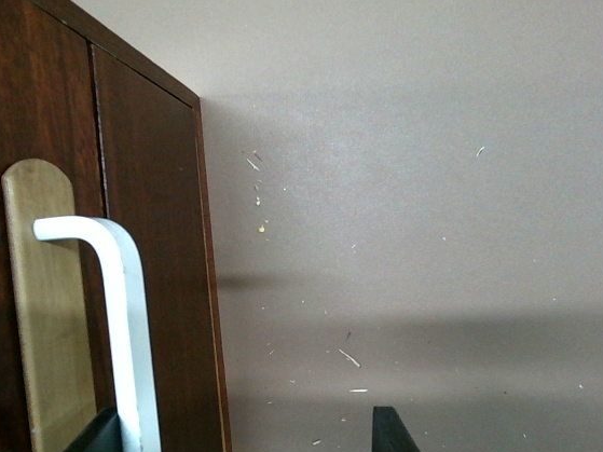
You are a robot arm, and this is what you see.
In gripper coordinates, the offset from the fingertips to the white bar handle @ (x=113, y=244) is four centimetres to the left, seven centimetres up and three centimetres back.
